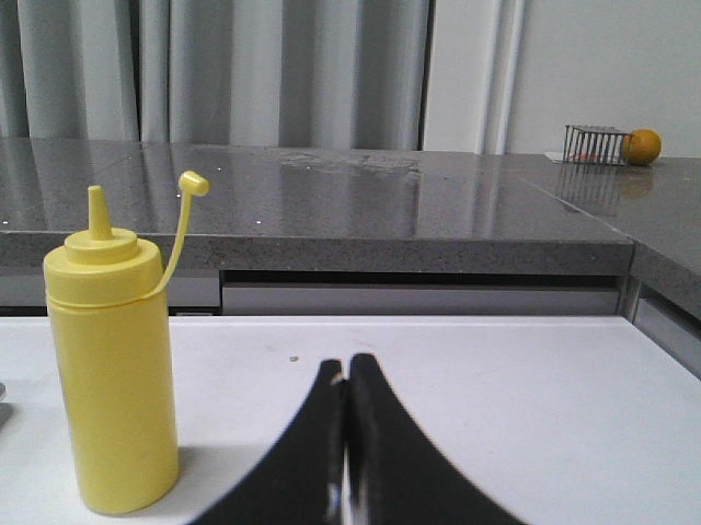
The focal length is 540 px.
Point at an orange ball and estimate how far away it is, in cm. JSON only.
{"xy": [643, 148], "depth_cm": 104.1}
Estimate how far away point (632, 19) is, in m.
1.112
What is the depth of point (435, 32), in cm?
110.1
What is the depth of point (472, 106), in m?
1.150
